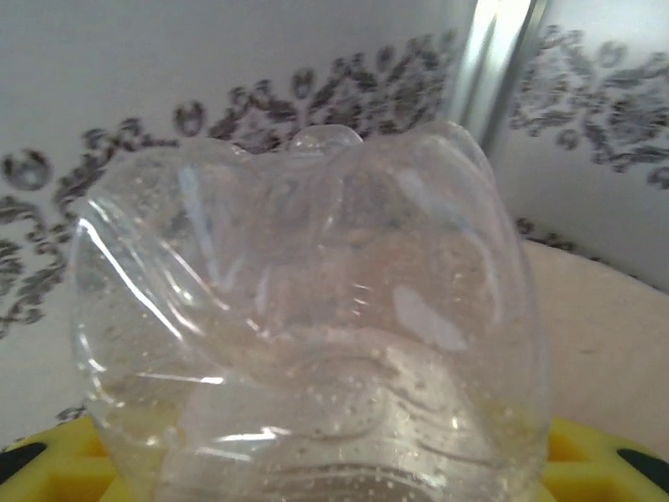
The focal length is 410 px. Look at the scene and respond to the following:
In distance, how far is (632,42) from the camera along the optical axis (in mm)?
232

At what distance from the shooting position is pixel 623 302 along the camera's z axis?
0.196 meters

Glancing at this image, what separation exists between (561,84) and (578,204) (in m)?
0.085

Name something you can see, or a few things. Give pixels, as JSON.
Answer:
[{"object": "clear bottle", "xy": [314, 314]}]

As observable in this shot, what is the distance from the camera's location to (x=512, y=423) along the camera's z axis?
7.2cm

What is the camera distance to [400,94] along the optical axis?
0.254m

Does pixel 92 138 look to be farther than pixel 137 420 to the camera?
Yes

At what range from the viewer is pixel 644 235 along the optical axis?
273mm

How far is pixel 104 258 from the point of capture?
16.3 centimetres

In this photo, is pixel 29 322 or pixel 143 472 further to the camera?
pixel 29 322

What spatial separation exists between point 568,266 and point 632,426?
0.333 feet

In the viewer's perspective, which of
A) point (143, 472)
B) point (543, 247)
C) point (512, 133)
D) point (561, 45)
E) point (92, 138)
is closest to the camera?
point (143, 472)

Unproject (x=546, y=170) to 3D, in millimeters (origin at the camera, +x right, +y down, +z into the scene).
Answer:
(161, -61, 300)

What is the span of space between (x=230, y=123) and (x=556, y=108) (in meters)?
0.224

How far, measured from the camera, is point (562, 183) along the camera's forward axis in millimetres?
296

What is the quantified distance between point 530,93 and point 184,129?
0.785 ft

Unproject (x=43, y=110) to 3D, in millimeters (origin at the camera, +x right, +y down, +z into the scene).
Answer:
(-90, -46, 129)

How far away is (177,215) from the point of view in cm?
17.8
